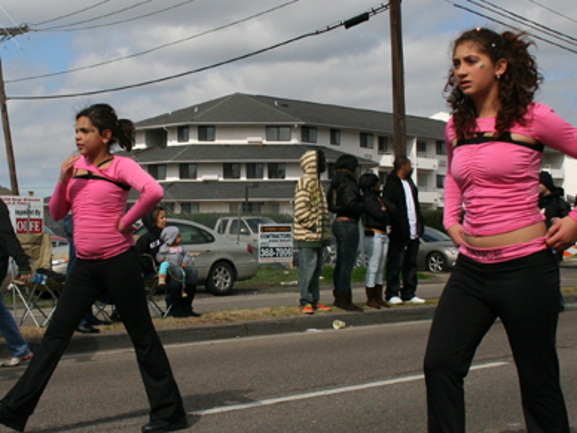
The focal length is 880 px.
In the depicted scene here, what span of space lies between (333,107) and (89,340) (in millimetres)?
65900

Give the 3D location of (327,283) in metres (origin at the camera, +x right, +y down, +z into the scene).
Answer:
(0.92, 1.60, 21.19)

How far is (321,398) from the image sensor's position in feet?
21.3

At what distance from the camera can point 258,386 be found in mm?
6985

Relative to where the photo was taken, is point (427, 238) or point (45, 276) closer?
point (45, 276)

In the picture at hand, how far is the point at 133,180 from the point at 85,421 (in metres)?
1.68

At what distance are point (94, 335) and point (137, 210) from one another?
441cm

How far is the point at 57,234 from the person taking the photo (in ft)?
71.6

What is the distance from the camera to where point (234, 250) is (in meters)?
19.1

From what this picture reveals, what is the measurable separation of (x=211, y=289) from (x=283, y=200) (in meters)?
40.1

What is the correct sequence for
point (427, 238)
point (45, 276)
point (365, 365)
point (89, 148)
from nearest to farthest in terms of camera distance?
1. point (89, 148)
2. point (365, 365)
3. point (45, 276)
4. point (427, 238)

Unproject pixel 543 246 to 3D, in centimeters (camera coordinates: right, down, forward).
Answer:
(106, 12, 377)

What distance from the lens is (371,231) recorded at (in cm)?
1216

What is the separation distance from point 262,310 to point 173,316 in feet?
3.95

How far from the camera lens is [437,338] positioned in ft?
12.7

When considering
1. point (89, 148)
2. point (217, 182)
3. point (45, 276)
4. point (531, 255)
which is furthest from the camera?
point (217, 182)

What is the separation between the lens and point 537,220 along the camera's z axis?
3.82 m

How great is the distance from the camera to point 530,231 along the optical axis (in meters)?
3.78

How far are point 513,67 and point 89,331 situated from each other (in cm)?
698

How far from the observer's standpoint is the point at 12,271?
16.2 m

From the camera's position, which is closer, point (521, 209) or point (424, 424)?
point (521, 209)

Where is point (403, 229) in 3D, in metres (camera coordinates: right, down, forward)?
(1.60, 0.19, 12.51)

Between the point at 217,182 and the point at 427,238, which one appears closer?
the point at 427,238
